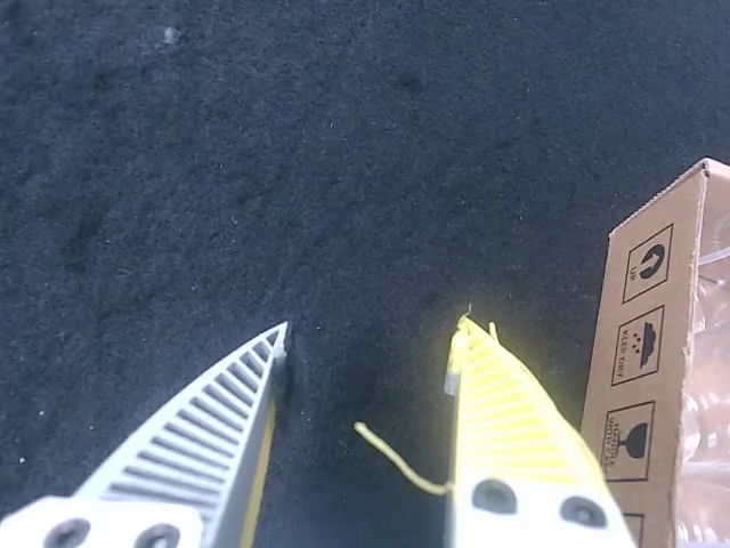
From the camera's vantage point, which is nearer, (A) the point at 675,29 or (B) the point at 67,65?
(B) the point at 67,65

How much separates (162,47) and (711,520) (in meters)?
0.28

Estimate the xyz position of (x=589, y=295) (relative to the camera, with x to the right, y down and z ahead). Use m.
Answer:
(0.095, 0.011, 0.208)

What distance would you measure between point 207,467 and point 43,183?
154mm

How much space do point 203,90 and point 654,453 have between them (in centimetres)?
20.4

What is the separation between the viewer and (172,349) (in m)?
0.17

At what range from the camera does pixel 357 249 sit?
20.0 centimetres

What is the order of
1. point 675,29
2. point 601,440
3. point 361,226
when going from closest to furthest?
1. point 601,440
2. point 361,226
3. point 675,29

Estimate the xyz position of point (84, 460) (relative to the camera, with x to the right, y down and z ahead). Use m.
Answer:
(-0.080, 0.058, 0.156)

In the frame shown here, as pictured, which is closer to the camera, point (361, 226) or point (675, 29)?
point (361, 226)

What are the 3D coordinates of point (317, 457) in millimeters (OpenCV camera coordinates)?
(-11, 61, 167)

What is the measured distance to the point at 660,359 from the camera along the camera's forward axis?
15.2cm

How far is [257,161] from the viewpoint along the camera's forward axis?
0.21m

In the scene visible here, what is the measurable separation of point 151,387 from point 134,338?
0.02m

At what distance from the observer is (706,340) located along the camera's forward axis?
19.9cm

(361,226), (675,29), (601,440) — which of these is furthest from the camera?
(675,29)

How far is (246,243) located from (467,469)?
12.8 centimetres

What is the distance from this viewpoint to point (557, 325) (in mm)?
200

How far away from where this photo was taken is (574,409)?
7.40 inches

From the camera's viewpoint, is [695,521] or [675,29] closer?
[695,521]

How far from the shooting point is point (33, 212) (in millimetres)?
184

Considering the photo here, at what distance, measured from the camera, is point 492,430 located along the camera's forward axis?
96 mm
